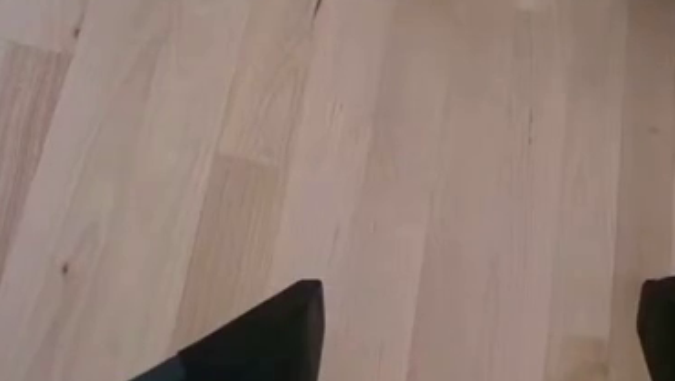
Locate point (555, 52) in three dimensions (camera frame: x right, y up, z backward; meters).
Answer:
(0.166, 0.106, -0.439)

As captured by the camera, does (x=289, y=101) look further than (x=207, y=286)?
Yes

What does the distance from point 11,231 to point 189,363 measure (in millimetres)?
327

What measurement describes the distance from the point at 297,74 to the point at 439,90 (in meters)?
0.099

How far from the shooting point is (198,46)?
402mm

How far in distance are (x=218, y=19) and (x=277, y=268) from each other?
0.555ft

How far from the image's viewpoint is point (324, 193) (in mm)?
388

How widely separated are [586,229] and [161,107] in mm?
296

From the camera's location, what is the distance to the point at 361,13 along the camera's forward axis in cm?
42.4

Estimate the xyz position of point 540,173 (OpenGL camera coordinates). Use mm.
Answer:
(146, 13, -412)

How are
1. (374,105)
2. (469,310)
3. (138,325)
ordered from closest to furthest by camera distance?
(138,325), (469,310), (374,105)

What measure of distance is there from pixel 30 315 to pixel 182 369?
1.036 ft

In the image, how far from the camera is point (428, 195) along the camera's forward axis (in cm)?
39.7

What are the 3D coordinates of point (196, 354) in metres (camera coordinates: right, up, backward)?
(-0.018, -0.021, -0.079)

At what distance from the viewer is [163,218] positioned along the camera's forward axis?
0.372 meters

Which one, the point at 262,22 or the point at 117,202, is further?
the point at 262,22

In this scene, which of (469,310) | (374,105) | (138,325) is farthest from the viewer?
(374,105)

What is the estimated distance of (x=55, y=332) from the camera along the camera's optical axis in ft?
1.144

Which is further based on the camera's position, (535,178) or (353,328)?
(535,178)

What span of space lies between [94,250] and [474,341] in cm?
23.7

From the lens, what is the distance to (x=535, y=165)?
413 millimetres

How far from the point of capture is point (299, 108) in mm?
400

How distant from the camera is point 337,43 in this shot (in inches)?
16.39
